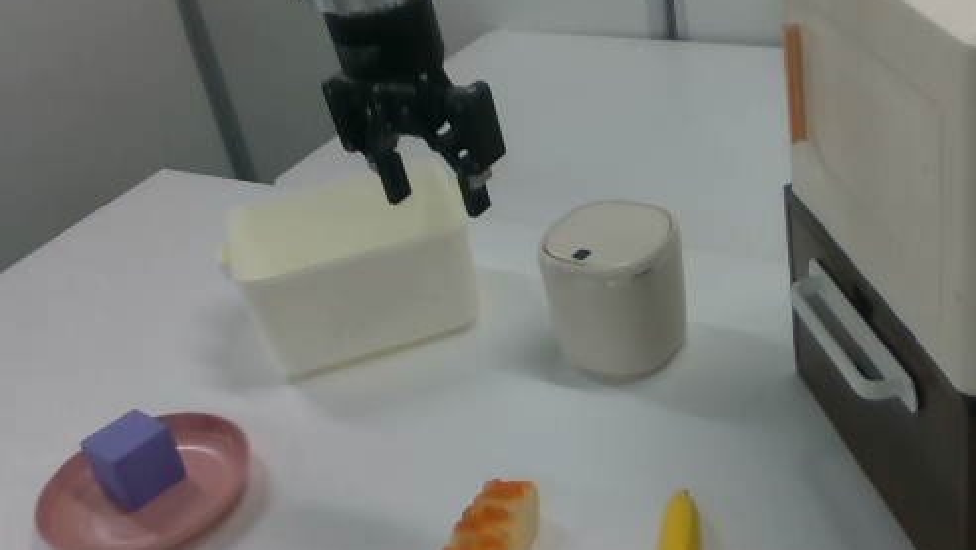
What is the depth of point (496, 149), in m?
0.87
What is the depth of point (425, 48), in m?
0.84
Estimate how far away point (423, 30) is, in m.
0.83
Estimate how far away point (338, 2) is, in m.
0.80
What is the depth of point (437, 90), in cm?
84.9
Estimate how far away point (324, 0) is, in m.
0.80
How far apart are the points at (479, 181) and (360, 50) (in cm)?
12.8
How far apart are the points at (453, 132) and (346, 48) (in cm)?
9.6
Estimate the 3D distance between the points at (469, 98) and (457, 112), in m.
0.01
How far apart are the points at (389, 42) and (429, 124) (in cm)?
6.9
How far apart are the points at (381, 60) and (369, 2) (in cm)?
4.3
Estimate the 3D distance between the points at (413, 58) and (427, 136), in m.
0.06
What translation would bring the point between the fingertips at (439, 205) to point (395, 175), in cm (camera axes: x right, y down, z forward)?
-3.5, -2.4, 0.9
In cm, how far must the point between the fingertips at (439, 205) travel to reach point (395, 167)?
4.7
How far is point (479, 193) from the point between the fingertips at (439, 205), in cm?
5.5
